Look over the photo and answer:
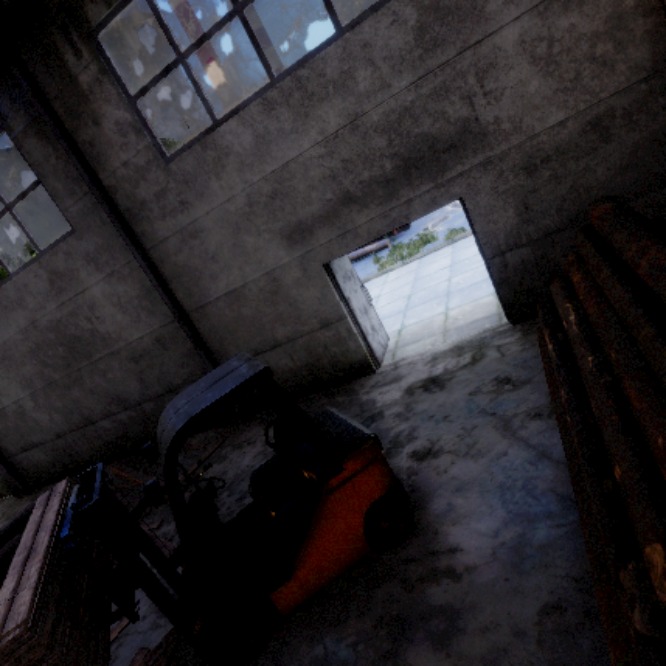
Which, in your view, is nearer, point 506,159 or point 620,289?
point 620,289

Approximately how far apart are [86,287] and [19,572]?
23.5 ft

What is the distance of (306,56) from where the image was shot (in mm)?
7423

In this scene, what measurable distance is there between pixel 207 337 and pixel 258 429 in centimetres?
207

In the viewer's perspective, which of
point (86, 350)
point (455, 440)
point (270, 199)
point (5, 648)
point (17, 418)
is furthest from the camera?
point (17, 418)

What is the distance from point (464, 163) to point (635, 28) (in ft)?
7.24

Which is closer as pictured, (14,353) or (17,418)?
(14,353)

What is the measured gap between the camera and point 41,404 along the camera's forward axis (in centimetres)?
1161

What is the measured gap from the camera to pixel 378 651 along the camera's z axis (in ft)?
13.1

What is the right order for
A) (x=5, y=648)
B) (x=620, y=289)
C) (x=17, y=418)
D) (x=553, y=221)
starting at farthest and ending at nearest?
(x=17, y=418), (x=553, y=221), (x=620, y=289), (x=5, y=648)

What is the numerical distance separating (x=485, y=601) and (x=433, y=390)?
152 inches

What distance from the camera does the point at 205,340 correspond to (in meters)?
9.72

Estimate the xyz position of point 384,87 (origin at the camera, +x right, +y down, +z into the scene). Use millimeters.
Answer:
(654, -3285, 7325)

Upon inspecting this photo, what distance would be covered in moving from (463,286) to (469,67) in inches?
200

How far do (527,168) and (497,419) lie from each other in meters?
3.53

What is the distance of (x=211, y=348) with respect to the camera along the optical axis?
32.0 ft

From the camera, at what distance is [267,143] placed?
313 inches

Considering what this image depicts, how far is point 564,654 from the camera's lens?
3384 millimetres

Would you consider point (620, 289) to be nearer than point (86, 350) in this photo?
Yes

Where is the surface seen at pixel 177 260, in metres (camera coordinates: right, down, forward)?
(-2.87, -1.30, 9.11)

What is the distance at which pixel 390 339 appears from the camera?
10.7 meters

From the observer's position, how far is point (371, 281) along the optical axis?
15.7 m

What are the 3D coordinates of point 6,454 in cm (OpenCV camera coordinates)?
(-911, 337, 1281)
